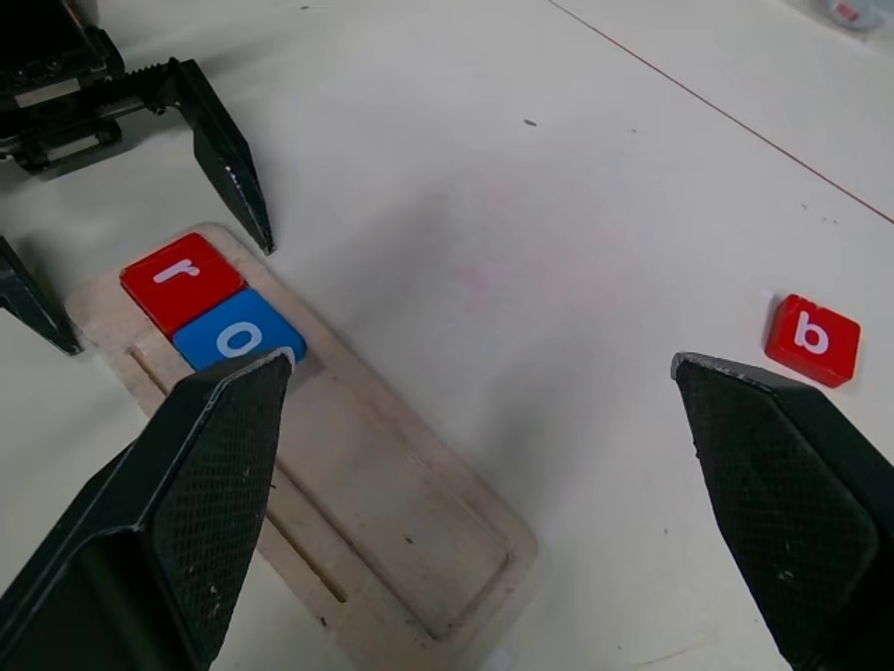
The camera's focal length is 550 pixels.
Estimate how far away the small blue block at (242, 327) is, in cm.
17.9
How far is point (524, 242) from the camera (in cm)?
24.8
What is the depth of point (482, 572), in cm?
17.1
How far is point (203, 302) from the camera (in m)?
0.19
